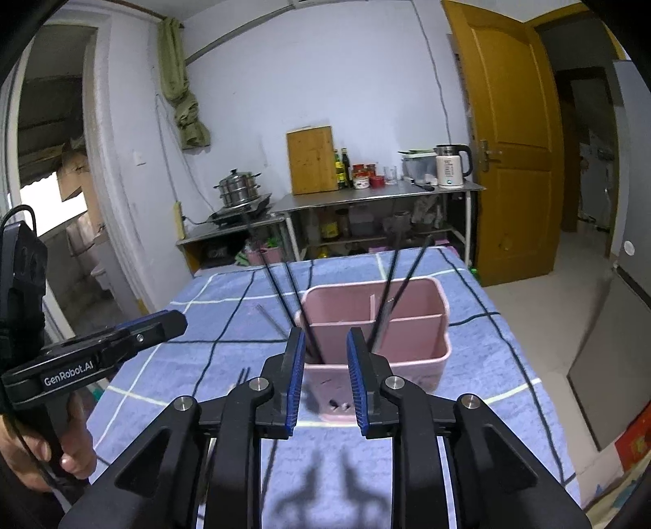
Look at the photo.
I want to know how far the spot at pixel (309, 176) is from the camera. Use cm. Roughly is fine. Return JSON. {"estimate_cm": 155}
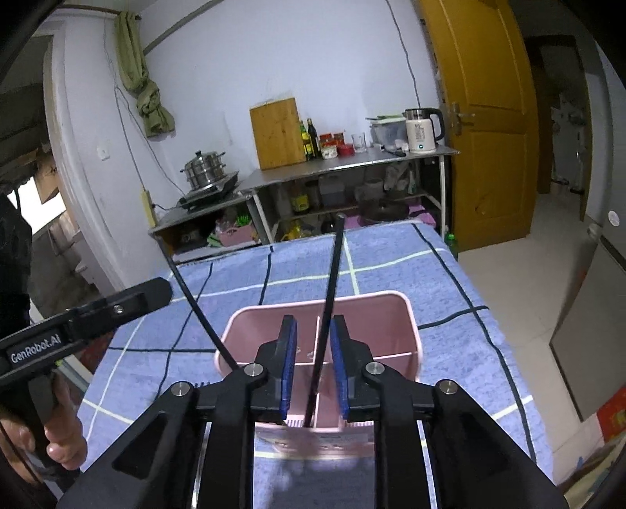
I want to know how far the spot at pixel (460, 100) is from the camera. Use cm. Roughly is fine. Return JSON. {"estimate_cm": 89}
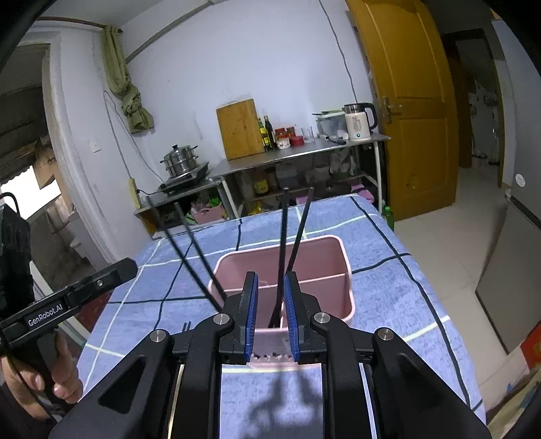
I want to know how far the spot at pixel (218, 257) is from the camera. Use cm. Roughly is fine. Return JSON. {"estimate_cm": 50}
